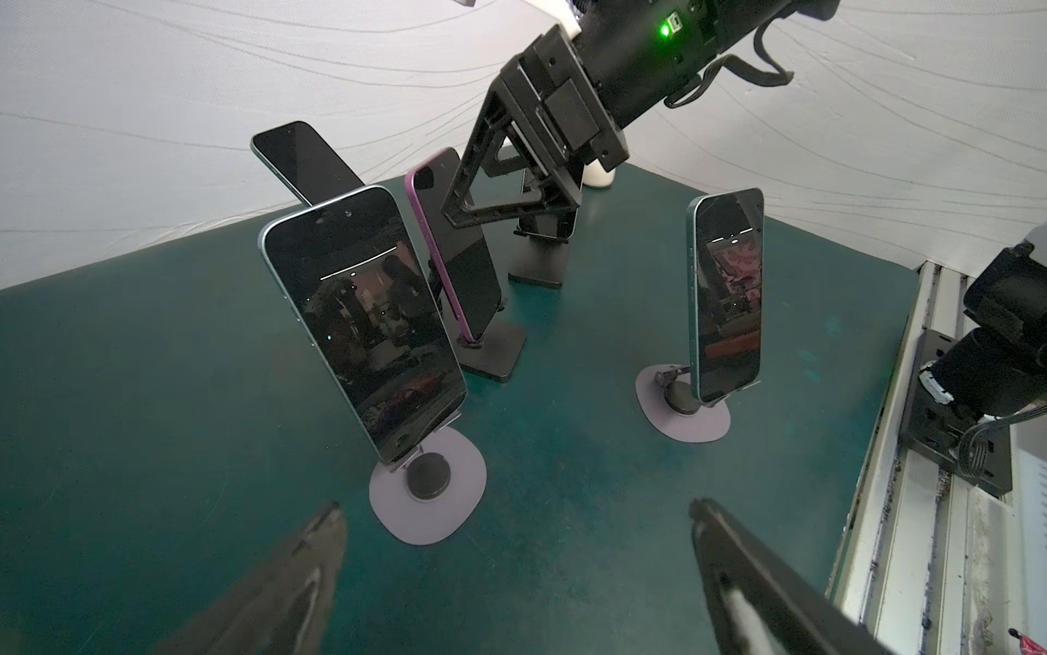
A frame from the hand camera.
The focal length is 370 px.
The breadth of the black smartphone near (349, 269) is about 2.7 in.
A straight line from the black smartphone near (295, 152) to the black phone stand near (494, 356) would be 10.7 in long.
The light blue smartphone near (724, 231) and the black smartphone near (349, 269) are 9.7 in apart.
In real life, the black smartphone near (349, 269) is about 5.7 in long.
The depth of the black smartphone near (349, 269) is 7.5 in.
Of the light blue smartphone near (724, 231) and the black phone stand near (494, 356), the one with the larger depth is the black phone stand.
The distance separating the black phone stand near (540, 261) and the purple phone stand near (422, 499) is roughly 12.1 in.
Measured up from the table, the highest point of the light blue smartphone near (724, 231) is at 6.8 in.
